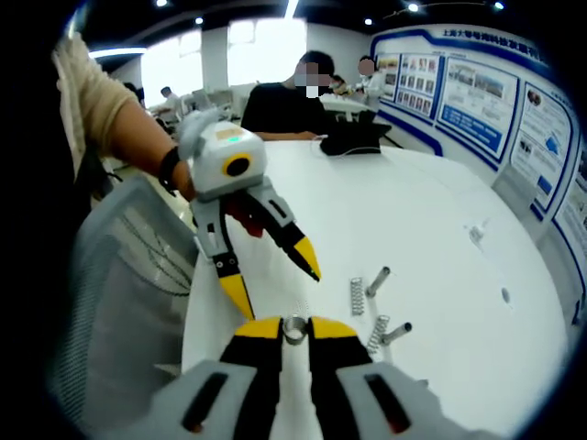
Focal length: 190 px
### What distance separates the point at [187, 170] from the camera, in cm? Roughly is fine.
The depth is 20cm.

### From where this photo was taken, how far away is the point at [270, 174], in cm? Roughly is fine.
47cm or so.

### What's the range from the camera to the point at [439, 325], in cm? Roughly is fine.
The point at [439, 325] sits about 20cm away.

